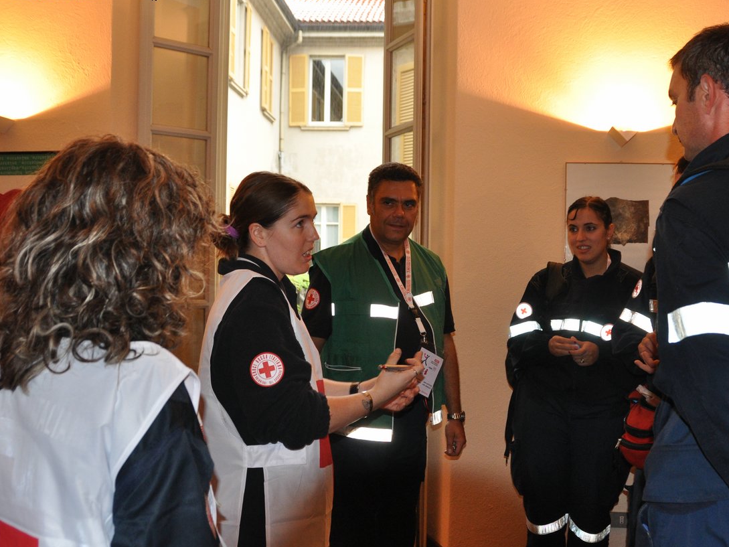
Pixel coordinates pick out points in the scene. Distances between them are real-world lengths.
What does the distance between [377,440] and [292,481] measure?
1.22 m

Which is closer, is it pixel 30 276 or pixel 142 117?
pixel 30 276

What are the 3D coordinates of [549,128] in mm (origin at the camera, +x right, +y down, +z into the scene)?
(1001, -786, 3943)

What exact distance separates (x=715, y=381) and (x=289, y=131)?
782 inches

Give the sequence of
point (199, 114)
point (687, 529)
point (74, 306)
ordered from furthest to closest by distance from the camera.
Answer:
1. point (199, 114)
2. point (687, 529)
3. point (74, 306)

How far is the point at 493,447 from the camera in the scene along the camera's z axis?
390cm

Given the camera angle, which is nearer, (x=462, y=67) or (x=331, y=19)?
(x=462, y=67)

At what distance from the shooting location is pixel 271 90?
19.6 metres

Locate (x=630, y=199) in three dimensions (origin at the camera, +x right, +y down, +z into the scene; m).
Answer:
(1.44, -0.40, 3.90)

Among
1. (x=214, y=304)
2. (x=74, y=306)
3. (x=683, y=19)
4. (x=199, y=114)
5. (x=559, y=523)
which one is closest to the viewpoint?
(x=74, y=306)

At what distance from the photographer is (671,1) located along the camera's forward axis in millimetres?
3868

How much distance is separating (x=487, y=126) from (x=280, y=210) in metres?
2.27

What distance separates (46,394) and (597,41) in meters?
3.64

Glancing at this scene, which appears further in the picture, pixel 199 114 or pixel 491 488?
pixel 199 114

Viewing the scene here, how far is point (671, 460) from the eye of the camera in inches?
52.7

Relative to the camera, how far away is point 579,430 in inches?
117

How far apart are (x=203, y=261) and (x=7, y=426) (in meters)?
0.40

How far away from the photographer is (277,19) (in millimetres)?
19104

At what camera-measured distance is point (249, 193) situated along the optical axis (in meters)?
1.99

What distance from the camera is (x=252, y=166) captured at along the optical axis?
17229 mm

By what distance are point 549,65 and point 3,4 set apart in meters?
3.17

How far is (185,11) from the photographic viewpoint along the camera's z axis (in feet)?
15.0

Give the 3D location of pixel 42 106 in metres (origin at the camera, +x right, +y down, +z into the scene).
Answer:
(-1.87, -0.97, 4.52)
